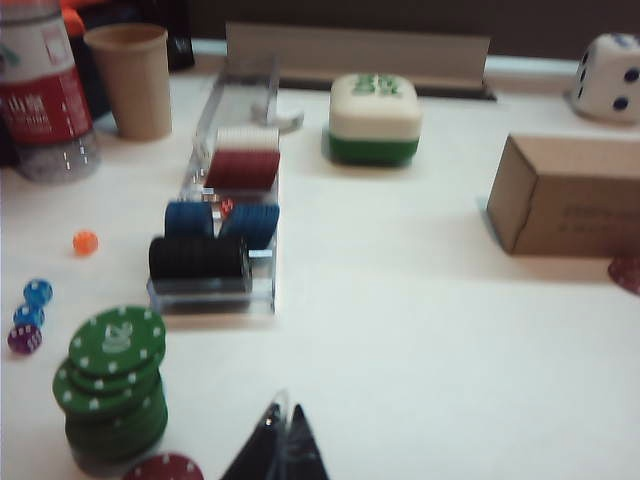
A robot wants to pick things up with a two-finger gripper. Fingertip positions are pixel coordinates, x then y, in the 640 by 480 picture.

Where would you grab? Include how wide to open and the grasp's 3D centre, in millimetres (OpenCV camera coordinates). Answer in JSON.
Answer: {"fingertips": [[128, 299], [269, 272]], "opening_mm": 86, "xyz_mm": [-80, 28, 286]}

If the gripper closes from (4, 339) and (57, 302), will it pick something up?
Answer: No

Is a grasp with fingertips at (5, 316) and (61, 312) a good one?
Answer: Yes

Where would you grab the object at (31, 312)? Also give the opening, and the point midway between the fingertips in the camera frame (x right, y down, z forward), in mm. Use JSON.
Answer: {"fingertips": [[0, 325], [62, 315]], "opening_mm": 34, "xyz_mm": [-176, 47, 270]}

